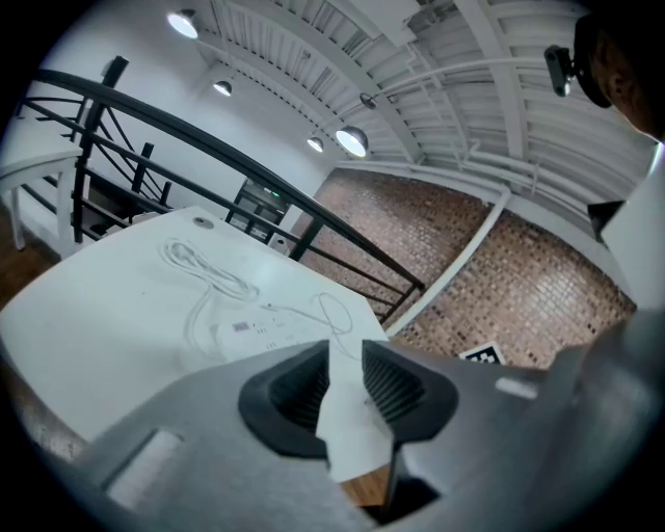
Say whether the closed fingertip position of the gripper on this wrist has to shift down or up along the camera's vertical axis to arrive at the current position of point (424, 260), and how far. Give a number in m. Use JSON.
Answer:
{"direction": "up", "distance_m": 0.095}

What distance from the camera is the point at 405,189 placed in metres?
2.526

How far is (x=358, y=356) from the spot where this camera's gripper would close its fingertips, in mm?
304

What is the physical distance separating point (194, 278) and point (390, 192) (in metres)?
3.170

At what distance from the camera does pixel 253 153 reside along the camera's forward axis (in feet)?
12.551

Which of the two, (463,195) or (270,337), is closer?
(270,337)

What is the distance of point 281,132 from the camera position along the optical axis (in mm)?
3837

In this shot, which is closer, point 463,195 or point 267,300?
point 267,300

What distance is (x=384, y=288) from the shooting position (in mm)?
2175

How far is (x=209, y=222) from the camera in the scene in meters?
0.399

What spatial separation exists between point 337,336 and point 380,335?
0.225 metres

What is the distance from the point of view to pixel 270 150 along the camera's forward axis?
4017 millimetres

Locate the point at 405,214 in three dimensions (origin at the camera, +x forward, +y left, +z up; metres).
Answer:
(2.350, -1.082, 0.792)

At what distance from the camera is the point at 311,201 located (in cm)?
75.7

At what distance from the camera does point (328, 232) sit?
12.475 feet

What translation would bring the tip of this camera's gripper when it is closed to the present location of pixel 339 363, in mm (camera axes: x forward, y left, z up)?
(185, 7, -157)

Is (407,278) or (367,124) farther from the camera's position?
(367,124)

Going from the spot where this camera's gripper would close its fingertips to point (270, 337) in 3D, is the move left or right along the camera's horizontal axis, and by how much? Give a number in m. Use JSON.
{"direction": "left", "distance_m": 0.128}

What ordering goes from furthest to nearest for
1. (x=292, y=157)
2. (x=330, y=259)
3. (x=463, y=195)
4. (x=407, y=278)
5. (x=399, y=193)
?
(x=292, y=157), (x=399, y=193), (x=463, y=195), (x=407, y=278), (x=330, y=259)

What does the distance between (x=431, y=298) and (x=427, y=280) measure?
0.308m

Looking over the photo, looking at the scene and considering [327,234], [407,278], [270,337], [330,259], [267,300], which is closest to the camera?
[270,337]

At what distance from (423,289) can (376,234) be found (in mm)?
1277

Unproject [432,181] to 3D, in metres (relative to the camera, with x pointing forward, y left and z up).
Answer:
(2.117, -1.509, 1.322)

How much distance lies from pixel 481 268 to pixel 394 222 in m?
1.482

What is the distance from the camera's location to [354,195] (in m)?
3.600

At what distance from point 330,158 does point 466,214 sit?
494.2cm

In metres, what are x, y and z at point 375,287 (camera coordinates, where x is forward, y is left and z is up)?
(2.293, -0.554, -0.359)
